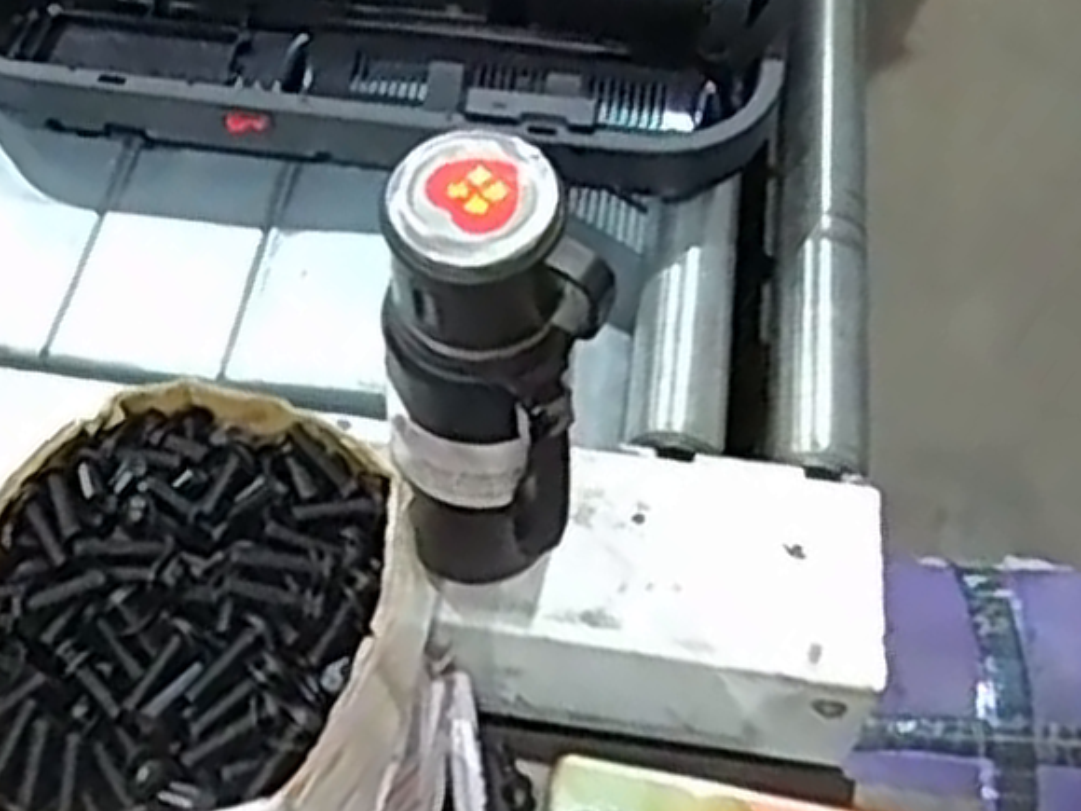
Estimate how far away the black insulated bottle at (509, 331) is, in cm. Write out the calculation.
Edges: (495, 130), (503, 581)
True size ≈ 18.2 cm
Apparent size = √((503 − 495)² + (581 − 130)²) = 451 px
Focal length ≈ 1460 px
Distance from the camera = focal length × true size ÷ apparent size = 1460 × 18.2 ÷ 451 = 58.9 cm
